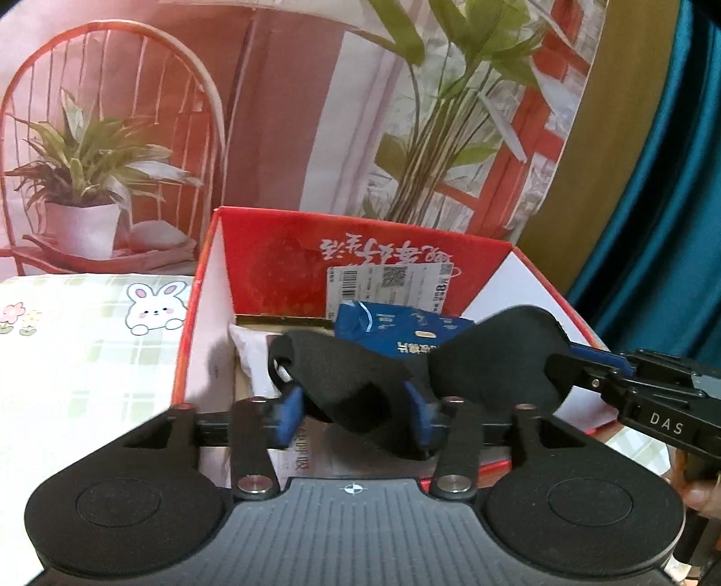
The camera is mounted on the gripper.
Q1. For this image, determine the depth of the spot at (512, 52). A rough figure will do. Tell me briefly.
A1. Roughly 337 mm.

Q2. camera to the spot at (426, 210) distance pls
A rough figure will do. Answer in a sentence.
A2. The depth is 526 mm.

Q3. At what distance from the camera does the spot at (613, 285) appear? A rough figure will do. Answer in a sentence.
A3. I'd say 610 mm.

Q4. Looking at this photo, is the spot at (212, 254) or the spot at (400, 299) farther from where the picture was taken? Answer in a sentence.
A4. It's the spot at (400, 299).

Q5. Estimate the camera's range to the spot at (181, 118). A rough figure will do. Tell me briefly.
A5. Depth: 317 mm.

